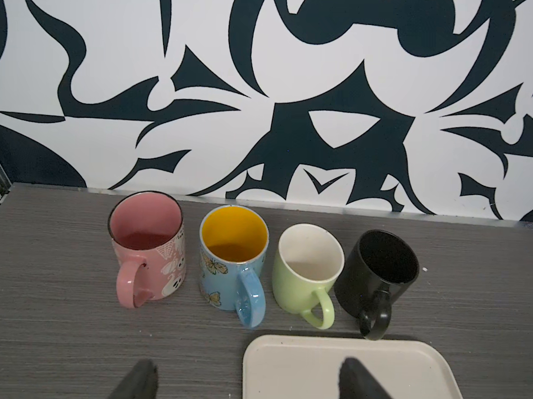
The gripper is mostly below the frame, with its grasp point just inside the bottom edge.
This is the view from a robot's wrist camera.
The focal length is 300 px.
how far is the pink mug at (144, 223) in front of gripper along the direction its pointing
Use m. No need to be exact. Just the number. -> 0.29
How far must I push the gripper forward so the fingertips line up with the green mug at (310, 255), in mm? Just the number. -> 291
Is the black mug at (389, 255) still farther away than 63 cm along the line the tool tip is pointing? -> No
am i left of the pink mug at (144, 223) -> No
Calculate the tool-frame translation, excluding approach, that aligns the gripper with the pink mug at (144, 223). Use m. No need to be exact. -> left: 0.13 / down: 0.11
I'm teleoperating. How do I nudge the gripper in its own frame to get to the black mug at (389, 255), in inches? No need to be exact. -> right: 8 / down: 7 / forward: 12
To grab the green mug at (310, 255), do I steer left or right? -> right
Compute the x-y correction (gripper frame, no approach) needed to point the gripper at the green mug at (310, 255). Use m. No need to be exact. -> right: 0.10 / down: 0.16
